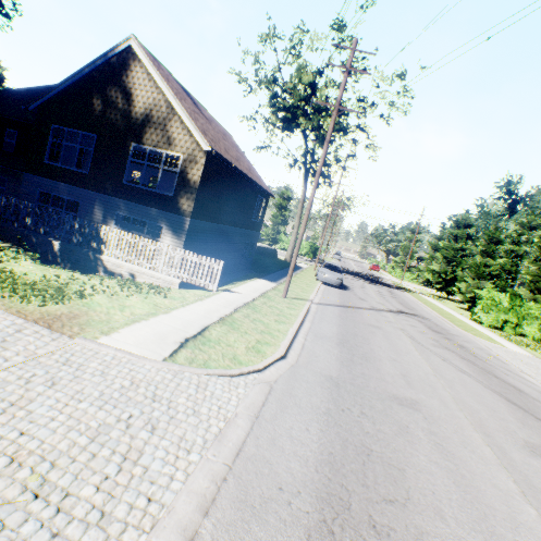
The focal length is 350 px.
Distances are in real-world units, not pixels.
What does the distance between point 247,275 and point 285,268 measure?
30.9 feet

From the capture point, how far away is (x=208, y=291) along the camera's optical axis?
46.1 ft

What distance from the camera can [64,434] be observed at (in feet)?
13.4

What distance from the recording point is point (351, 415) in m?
6.87

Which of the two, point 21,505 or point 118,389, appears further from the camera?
point 118,389

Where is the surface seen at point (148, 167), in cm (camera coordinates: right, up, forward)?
(-1195, 1014, 3281)

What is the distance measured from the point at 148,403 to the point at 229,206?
17132 millimetres

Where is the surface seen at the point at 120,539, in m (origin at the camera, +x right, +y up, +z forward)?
(-1.34, -2.37, 3.16)

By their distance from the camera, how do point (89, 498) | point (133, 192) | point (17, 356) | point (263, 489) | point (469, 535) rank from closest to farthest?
point (89, 498) → point (263, 489) → point (469, 535) → point (17, 356) → point (133, 192)

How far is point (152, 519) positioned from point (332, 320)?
12.1 meters

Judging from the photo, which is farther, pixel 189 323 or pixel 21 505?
pixel 189 323

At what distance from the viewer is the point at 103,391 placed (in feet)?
16.9

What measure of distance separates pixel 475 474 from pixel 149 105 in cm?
1809

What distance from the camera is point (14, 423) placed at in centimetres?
403

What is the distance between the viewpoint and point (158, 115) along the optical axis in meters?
16.4

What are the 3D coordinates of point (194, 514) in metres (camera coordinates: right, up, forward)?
(-0.79, -2.47, 3.65)

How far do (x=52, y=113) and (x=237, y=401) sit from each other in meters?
19.1

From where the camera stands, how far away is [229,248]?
2378cm

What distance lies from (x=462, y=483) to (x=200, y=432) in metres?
4.12

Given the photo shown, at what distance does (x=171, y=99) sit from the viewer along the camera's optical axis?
1581 centimetres

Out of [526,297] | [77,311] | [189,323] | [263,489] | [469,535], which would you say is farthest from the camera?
[526,297]

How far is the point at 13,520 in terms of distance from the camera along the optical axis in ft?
9.77

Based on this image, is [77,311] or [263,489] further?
[77,311]
